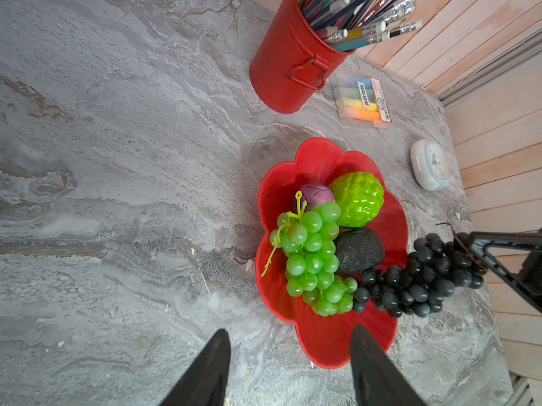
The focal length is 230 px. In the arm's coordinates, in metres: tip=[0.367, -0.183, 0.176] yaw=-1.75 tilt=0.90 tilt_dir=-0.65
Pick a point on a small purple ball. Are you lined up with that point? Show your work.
Small purple ball: at (314, 195)
Going straight down, the gripper lands at: (205, 310)
Gap right in the picture ≈ 0.096 m
Gap up in the picture ≈ 0.115 m
Picture right, in the arm's axes = (cos(yaw), sin(yaw)) = (cos(-1.75), sin(-1.75)) = (-0.178, -0.984)
Picture up, in the arm's axes = (-sin(yaw), cos(yaw)) = (0.984, -0.178)
Move = gap right × picture right + gap up × picture up = 0.096 × (-0.178, -0.984) + 0.115 × (0.984, -0.178) = (0.096, -0.115) m
New position = tip + move = (0.367, -0.183) + (0.096, -0.115) = (0.463, -0.298) m
Length of the move = √(0.096² + (-0.115)²) = 0.150 m
Lined up (within 0.02 m)? 0.150 ≥ 0.02, so no
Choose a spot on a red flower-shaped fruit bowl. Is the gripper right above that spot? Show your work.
Red flower-shaped fruit bowl: at (322, 337)
Going straight down, the gripper lands at: (205, 310)
Gap right in the picture ≈ 0.125 m
Gap up in the picture ≈ -0.030 m
Picture right, in the arm's axes = (cos(yaw), sin(yaw)) = (cos(-1.75), sin(-1.75)) = (-0.178, -0.984)
Picture up, in the arm's axes = (-sin(yaw), cos(yaw)) = (0.984, -0.178)
Move = gap right × picture right + gap up × picture up = 0.125 × (-0.178, -0.984) + (-0.030) × (0.984, -0.178) = (-0.052, -0.118) m
New position = tip + move = (0.367, -0.183) + (-0.052, -0.118) = (0.315, -0.301) m
Length of the move = √((-0.052)² + (-0.118)²) = 0.129 m
Lined up (within 0.02 m)? 0.129 ≥ 0.02, so no
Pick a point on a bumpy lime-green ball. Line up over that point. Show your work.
Bumpy lime-green ball: at (356, 198)
Going straight down, the gripper lands at: (205, 310)
Gap right in the picture ≈ 0.150 m
Gap up in the picture ≈ 0.117 m
Picture right, in the arm's axes = (cos(yaw), sin(yaw)) = (cos(-1.75), sin(-1.75)) = (-0.178, -0.984)
Picture up, in the arm's axes = (-sin(yaw), cos(yaw)) = (0.984, -0.178)
Move = gap right × picture right + gap up × picture up = 0.150 × (-0.178, -0.984) + 0.117 × (0.984, -0.178) = (0.088, -0.168) m
New position = tip + move = (0.367, -0.183) + (0.088, -0.168) = (0.455, -0.351) m
Length of the move = √(0.088² + (-0.168)²) = 0.190 m
Lined up already (within 0.02 m)? 0.190 ≥ 0.02, so no
